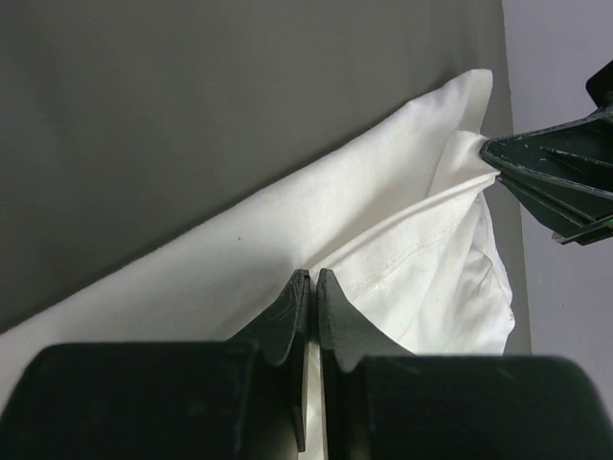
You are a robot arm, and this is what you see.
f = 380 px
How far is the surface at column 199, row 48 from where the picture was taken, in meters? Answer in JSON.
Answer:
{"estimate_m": 0.127}
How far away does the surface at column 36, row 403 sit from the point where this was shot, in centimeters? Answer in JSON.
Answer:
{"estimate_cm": 3.1}
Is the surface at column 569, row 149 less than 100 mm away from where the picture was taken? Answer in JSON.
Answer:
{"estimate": false}
